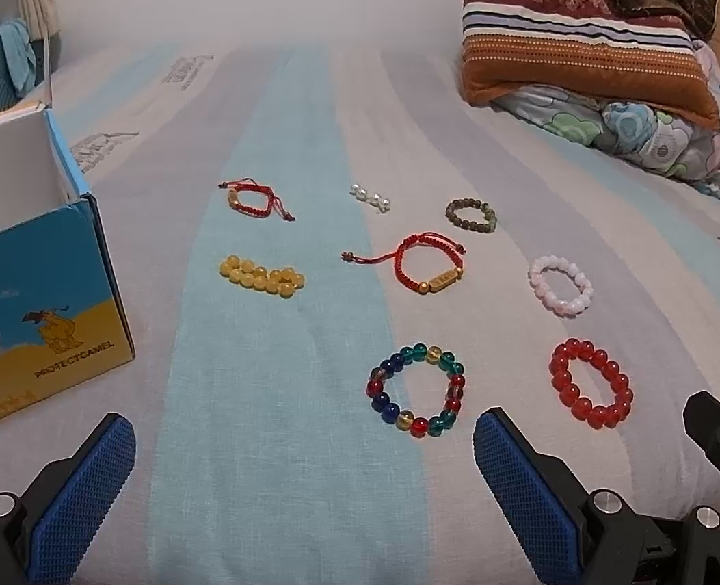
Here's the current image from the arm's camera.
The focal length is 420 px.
The camera is separated from the surface at 179,70 by 0.905 m.
The camera is separated from the surface at 437,245 by 0.360 m.
The camera is separated from the surface at 188,579 by 0.153 m.
The camera is separated from the surface at 658,324 by 0.331 m.
The camera is separated from the surface at 248,551 by 0.167 m.
